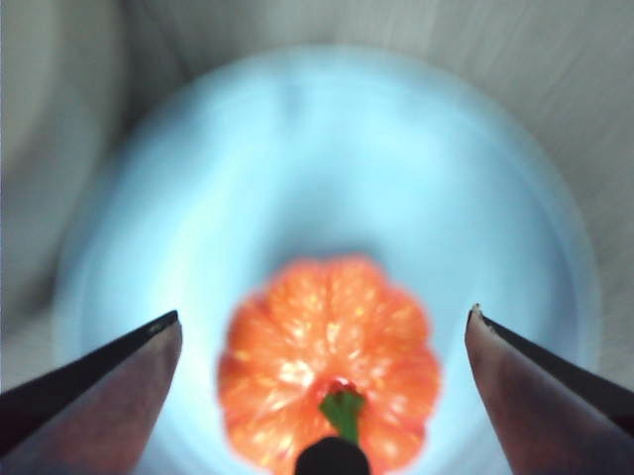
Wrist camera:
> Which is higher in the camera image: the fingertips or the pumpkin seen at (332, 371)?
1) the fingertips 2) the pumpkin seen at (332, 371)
1
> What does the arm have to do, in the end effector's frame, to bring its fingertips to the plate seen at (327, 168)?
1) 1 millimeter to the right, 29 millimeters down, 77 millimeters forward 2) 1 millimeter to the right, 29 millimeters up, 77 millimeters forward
2
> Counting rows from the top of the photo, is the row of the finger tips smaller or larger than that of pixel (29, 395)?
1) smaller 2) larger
1
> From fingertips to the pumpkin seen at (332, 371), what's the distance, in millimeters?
16 millimeters
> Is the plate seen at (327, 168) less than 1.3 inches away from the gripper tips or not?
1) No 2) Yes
1
